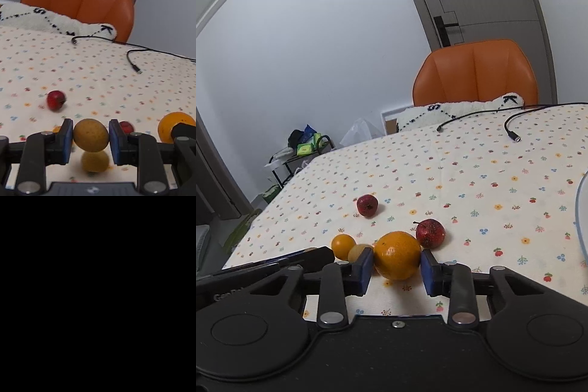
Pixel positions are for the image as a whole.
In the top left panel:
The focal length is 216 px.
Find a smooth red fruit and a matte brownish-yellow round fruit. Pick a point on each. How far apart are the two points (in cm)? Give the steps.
Smooth red fruit: pixel (56, 100), depth ≈ 25.8 cm
Matte brownish-yellow round fruit: pixel (90, 134), depth ≈ 13.6 cm
Difference in the image plane ≈ 4.4 cm
Depth difference = 25.8 − 13.6 = 12.2 cm
Total distance = √(difference in the image plane² + depth difference²) = √(4.4² + 12.2²) = 13.0 cm
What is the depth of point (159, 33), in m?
1.50
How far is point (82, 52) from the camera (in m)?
0.45
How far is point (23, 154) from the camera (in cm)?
8.1
